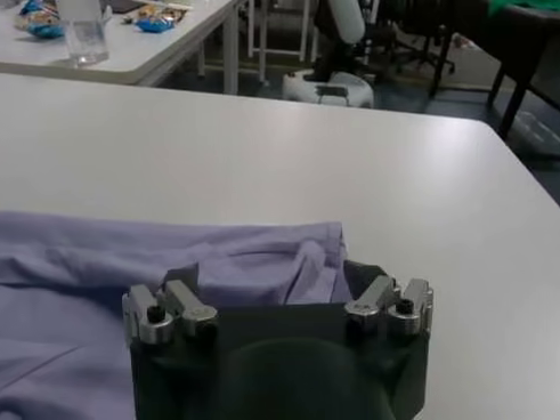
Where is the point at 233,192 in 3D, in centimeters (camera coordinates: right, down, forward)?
(-4.8, -1.8, 39.2)

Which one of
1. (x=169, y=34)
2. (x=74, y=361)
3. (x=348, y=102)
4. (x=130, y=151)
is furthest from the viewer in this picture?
(x=348, y=102)

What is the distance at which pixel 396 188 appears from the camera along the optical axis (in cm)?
40.8

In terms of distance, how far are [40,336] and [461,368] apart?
270 mm

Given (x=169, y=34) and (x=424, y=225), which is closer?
(x=424, y=225)

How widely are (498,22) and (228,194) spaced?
234.6cm

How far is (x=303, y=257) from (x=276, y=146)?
212 millimetres

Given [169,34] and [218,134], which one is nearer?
[218,134]

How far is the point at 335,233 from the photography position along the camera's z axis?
330 millimetres

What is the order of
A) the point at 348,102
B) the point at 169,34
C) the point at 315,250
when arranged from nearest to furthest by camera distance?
the point at 315,250 → the point at 169,34 → the point at 348,102

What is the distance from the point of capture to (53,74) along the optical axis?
25.95 inches

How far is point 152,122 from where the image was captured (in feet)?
1.71

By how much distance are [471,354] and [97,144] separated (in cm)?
45.5

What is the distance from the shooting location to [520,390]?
0.22 metres

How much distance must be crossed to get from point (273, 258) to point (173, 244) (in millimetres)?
84

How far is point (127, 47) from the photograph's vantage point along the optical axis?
31.67 inches

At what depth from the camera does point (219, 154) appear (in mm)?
457

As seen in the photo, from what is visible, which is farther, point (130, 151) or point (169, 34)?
point (169, 34)

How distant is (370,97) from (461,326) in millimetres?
2248

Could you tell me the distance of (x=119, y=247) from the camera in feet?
1.01

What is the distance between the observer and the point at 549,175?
2110mm

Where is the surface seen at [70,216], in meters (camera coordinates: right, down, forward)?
(-0.196, 0.006, 0.349)

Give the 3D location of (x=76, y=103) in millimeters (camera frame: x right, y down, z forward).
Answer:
(-304, -159, 561)
